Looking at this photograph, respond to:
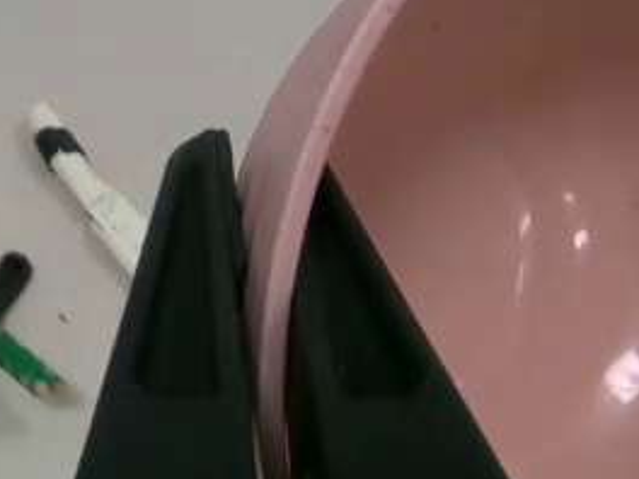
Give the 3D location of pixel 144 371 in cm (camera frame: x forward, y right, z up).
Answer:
(8.0, -1.8, -1.4)

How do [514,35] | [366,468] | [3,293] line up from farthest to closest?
[3,293], [514,35], [366,468]

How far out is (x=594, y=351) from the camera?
0.174 m

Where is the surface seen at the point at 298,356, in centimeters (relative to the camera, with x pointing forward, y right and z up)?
(8.3, -0.3, -1.2)

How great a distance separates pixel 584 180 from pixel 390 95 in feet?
0.171

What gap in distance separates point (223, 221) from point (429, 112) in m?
0.067

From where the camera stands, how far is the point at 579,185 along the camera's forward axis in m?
0.171

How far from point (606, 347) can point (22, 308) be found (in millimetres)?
283

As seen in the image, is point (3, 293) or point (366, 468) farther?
point (3, 293)

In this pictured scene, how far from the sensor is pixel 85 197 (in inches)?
16.49

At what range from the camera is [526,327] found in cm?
17.1

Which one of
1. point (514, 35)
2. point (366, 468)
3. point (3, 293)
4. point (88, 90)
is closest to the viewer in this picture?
point (366, 468)

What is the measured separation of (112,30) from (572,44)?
1.579 ft

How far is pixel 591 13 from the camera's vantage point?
0.150 metres

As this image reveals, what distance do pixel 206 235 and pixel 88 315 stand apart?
0.298 m

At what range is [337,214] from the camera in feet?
0.316

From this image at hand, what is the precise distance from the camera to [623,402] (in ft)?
0.570

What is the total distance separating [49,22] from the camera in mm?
573

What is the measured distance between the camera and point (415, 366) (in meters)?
0.081

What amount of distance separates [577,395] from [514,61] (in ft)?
0.229

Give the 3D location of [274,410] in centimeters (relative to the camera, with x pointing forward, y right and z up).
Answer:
(8.5, -0.5, -1.8)

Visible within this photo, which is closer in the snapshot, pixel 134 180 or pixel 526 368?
pixel 526 368

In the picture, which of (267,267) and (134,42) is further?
(134,42)
